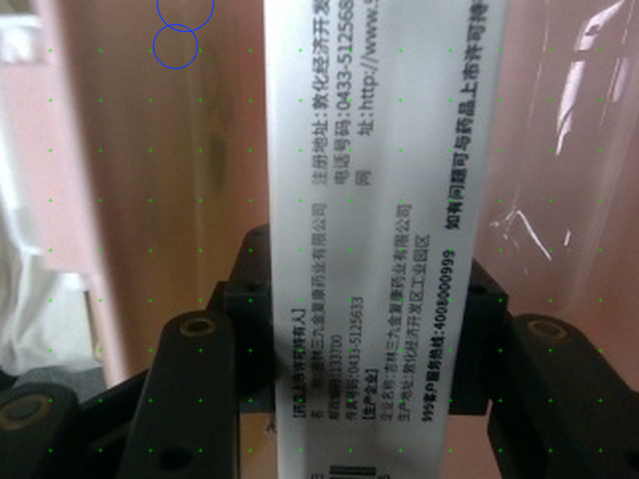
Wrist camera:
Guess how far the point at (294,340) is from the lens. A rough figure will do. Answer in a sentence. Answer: The camera is separated from the point at (294,340) by 8 cm.
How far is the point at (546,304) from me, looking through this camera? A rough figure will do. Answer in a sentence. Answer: The depth of the point at (546,304) is 21 cm.
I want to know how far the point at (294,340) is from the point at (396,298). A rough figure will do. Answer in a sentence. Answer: The straight-line distance between the point at (294,340) and the point at (396,298) is 2 cm.
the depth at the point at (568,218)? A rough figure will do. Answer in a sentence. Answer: The camera is separated from the point at (568,218) by 19 cm.
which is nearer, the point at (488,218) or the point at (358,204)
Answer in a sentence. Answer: Comparing the point at (488,218) and the point at (358,204), the smaller distance from the camera belongs to the point at (358,204).
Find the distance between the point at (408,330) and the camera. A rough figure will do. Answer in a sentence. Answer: Measured from the camera, the point at (408,330) is 7 cm away.
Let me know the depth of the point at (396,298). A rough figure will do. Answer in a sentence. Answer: In camera coordinates, the point at (396,298) has a depth of 7 cm.
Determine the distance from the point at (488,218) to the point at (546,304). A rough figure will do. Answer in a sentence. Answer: The distance of the point at (488,218) from the point at (546,304) is about 5 cm.
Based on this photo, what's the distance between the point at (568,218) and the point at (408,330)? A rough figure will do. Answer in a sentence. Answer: Measured point to point, the point at (568,218) and the point at (408,330) are 15 cm apart.
